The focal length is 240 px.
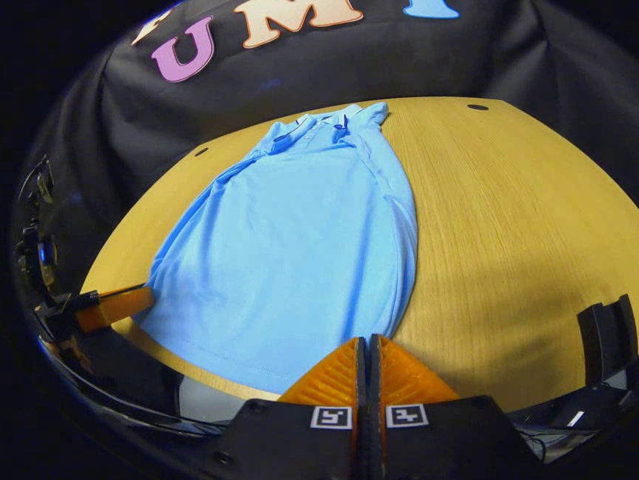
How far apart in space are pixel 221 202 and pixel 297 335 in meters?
0.264

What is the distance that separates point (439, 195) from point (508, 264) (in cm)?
11.2

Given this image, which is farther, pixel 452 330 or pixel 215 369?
pixel 215 369

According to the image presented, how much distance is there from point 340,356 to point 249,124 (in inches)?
31.91

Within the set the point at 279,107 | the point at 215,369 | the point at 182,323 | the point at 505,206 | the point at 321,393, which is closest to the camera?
the point at 321,393

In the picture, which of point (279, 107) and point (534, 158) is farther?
point (279, 107)

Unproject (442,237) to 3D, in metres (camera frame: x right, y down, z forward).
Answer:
(0.107, -0.003, 0.186)

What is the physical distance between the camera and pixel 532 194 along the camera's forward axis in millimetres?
180

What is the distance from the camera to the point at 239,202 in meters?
0.326

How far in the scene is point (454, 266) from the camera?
163 mm

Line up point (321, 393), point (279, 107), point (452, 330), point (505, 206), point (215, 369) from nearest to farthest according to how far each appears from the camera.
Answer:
point (321, 393) → point (452, 330) → point (215, 369) → point (505, 206) → point (279, 107)

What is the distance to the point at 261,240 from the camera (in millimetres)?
255

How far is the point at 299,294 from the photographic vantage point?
0.638 ft

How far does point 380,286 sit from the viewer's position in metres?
0.175

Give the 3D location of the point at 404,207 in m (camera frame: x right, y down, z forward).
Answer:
(0.083, -0.037, 0.218)

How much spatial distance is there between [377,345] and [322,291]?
0.077 meters

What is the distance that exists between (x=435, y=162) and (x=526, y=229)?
15.7cm

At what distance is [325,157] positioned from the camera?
347mm

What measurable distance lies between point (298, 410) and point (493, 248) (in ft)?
0.639

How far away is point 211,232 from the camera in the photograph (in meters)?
0.297

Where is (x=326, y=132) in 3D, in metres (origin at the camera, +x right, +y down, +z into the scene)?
(0.004, -0.235, 0.415)

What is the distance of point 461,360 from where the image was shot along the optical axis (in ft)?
0.377
